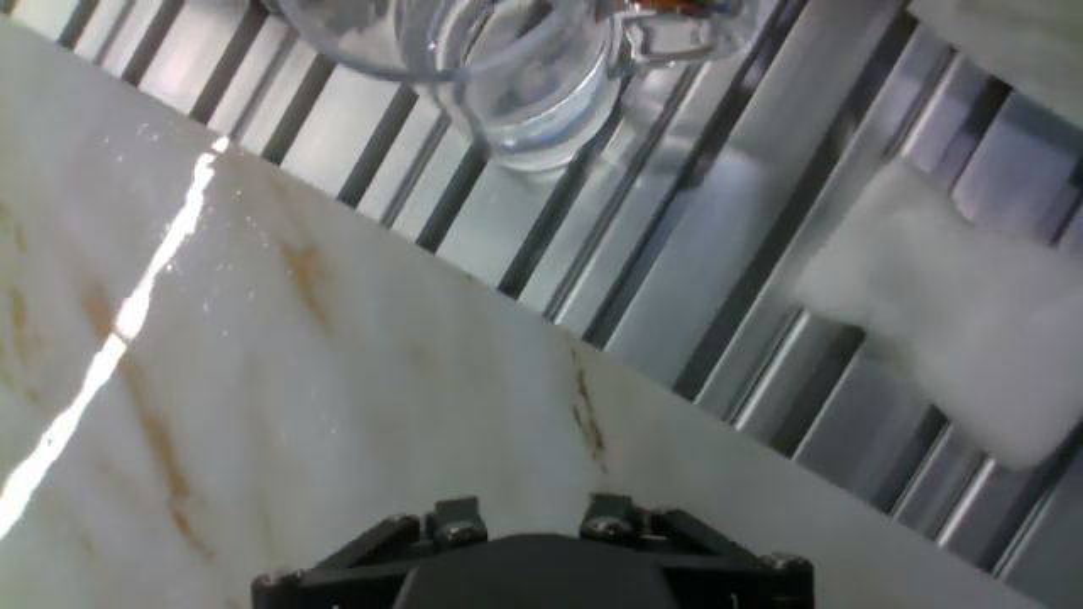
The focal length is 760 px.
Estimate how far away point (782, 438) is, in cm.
28.4
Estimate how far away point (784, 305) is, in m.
0.286
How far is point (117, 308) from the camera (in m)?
0.336
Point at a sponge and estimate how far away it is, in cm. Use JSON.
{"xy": [960, 293], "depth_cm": 25.5}
